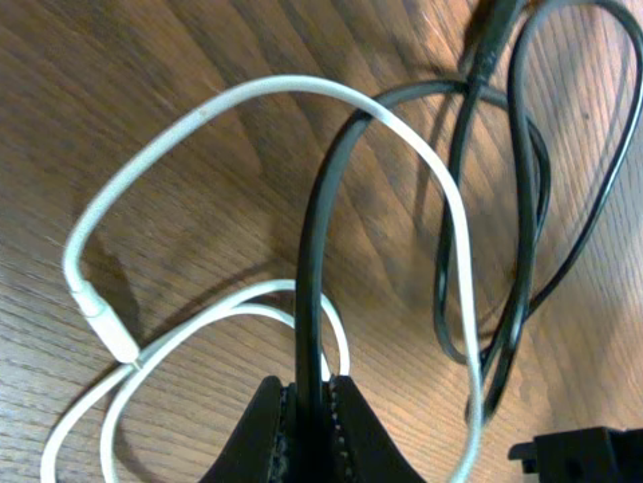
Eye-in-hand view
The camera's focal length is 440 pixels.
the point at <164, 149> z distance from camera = 10.1 cm
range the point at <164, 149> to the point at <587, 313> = 30.4 cm
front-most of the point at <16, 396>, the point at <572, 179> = the point at <16, 396>
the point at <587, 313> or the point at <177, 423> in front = the point at <177, 423>
